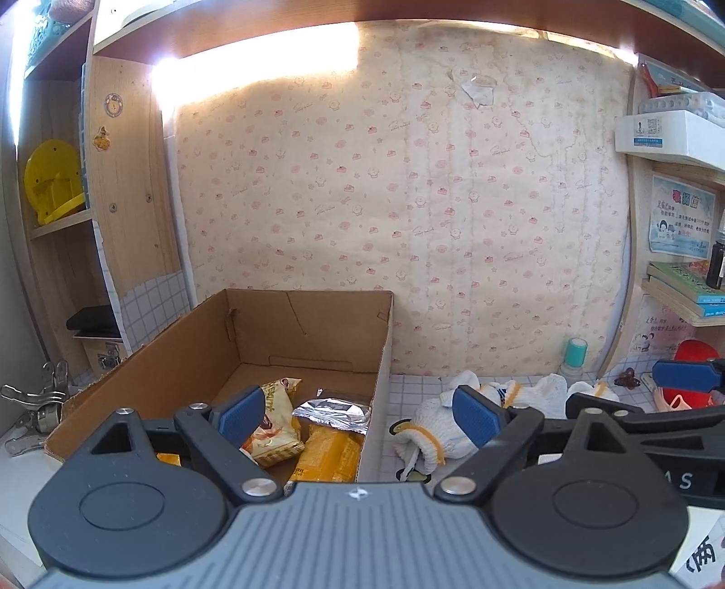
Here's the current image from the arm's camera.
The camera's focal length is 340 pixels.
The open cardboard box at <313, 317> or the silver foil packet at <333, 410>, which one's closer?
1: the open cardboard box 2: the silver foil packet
2
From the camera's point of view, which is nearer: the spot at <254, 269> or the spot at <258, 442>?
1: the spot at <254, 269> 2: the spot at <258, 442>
2
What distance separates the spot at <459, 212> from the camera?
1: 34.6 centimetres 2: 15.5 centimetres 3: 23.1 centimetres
1
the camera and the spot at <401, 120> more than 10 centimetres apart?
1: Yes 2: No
1
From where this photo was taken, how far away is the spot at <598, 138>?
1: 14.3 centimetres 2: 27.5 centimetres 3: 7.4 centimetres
2
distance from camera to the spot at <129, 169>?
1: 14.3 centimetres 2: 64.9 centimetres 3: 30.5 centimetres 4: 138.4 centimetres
3
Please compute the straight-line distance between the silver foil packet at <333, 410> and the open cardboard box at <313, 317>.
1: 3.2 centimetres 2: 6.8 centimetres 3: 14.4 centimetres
3
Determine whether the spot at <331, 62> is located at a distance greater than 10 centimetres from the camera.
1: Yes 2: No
1
